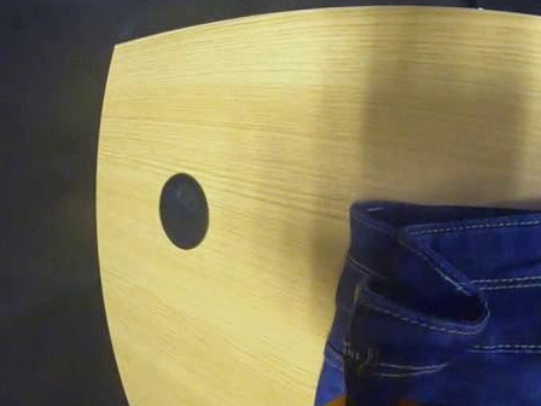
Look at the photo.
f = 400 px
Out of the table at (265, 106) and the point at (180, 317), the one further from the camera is the point at (180, 317).
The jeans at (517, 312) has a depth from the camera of 11.8 cm.
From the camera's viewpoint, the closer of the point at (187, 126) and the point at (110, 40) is the point at (187, 126).
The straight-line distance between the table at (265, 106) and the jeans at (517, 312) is 17.3 cm.
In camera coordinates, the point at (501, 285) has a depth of 12.2 cm.
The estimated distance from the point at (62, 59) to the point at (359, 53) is 30.6 cm.
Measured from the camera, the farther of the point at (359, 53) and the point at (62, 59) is the point at (62, 59).
